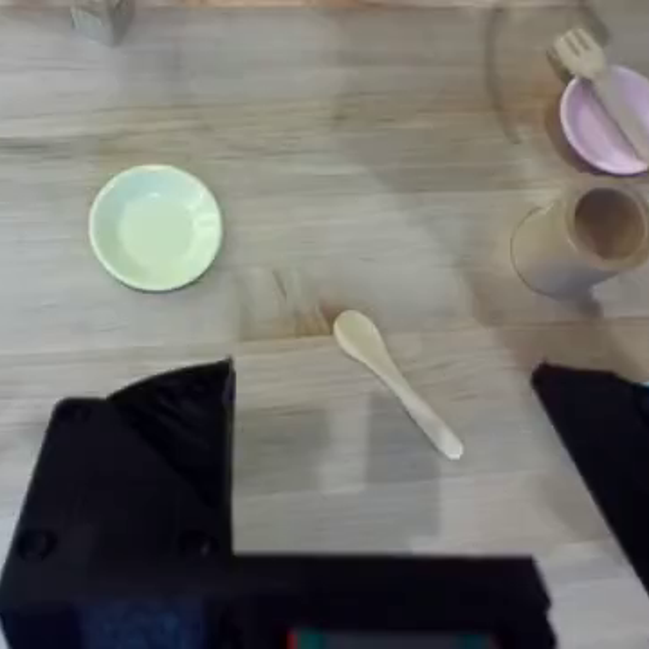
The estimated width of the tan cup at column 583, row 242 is 5.4cm.
